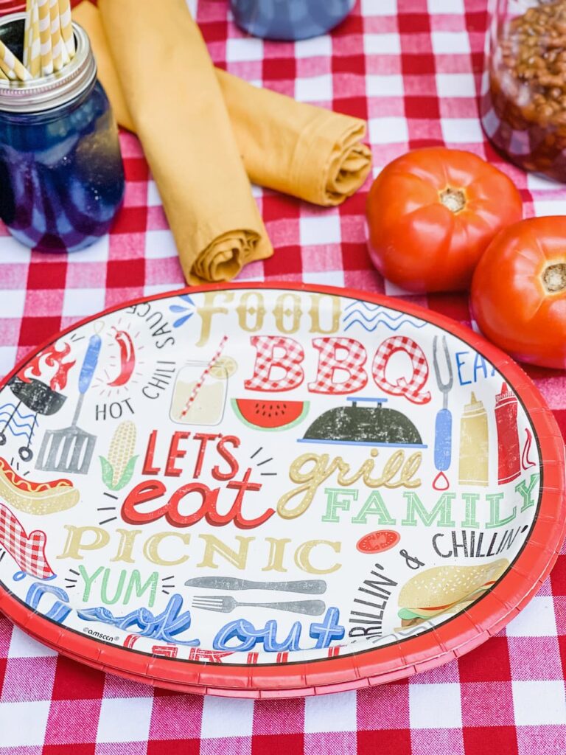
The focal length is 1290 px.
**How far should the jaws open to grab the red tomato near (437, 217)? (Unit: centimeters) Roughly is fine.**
9

